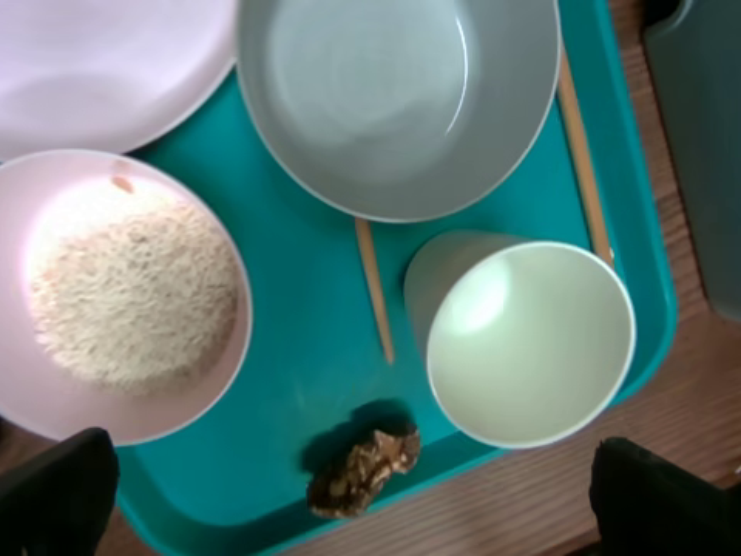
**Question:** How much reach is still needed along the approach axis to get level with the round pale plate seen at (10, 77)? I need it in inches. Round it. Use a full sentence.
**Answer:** The gripper's remaining advance to be level with the round pale plate seen at (10, 77) is 6 inches.

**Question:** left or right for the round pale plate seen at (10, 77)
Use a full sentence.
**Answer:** The lateral correction needed for the round pale plate seen at (10, 77) is to the left.

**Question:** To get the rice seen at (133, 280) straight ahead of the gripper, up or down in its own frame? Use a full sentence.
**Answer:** In the tool frame, the vertical direction toward the rice seen at (133, 280) is down.

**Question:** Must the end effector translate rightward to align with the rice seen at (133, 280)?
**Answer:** No.

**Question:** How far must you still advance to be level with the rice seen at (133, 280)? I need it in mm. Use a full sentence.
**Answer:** In the pointing direction, the distance still to close between the jaws and the rice seen at (133, 280) is 127 millimetres.

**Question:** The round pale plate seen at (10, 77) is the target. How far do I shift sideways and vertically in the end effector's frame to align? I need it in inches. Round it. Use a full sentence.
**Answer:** To line the gripper up with the round pale plate seen at (10, 77) in its own frame, it should move 6 inches to the left and 2 inches up.

